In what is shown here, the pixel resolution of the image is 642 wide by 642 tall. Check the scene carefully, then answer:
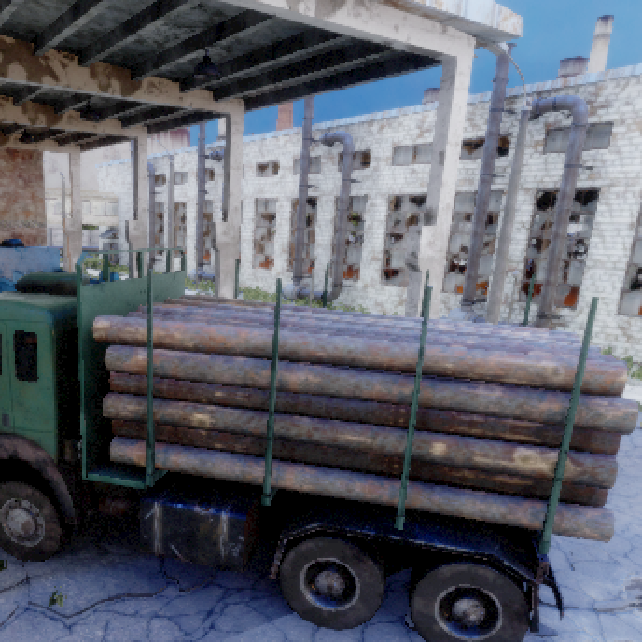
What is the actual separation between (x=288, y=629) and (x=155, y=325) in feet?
13.2

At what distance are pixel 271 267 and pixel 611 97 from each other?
27695 millimetres

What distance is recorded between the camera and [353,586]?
7.09 metres

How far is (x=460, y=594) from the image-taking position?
686 cm

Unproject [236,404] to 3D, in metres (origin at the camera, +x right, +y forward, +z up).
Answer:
(-1.01, 6.77, -0.99)

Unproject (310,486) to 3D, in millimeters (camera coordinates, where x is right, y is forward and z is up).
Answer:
(-146, 6585, -1882)

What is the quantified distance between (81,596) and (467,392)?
209 inches

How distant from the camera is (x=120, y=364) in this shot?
6.74m

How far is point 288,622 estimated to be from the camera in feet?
23.2

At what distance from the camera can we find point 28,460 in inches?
284

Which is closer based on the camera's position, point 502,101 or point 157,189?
point 502,101

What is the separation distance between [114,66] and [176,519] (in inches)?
449

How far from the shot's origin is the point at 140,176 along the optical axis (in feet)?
69.1

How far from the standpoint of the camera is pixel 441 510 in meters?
6.42

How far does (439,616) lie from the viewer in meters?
6.81

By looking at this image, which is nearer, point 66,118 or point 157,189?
point 66,118

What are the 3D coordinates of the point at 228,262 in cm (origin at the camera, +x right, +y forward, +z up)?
(-271, 1694, 156)

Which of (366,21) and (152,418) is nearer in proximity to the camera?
(152,418)

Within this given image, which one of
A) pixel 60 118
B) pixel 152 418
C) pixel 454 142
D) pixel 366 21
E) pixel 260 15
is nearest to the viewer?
pixel 152 418

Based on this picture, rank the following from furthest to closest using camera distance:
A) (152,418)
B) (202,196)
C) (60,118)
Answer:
(202,196) > (60,118) > (152,418)

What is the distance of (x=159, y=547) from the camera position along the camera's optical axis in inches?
276

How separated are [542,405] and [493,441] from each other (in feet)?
1.94

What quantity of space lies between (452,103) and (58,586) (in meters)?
9.98
